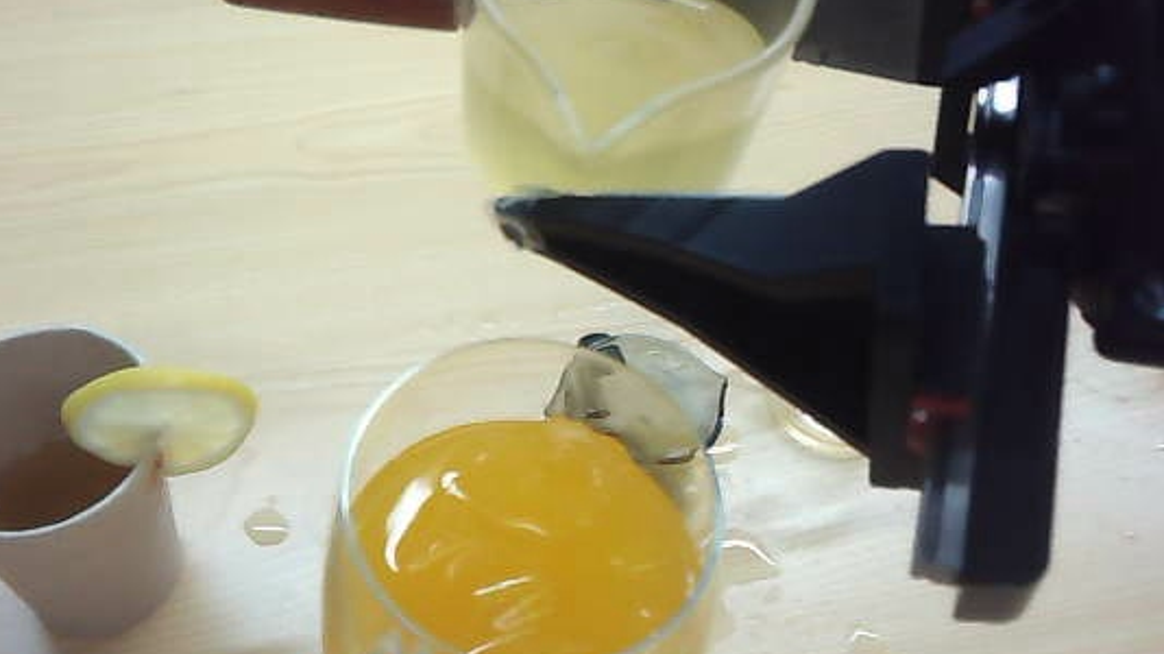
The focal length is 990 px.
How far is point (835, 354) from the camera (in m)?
0.16
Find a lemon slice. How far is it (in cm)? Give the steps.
Location: (162, 413)
Edges: (62, 420), (253, 420)
Size in the image = 253 - 62 = 191 px
Actual size ≈ 5.3 cm
Distance = focal length * actual size / size in the image = 990 * 5.3 / 191 = 27.5 cm
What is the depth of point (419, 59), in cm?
58.3
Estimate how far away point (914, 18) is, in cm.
18.7
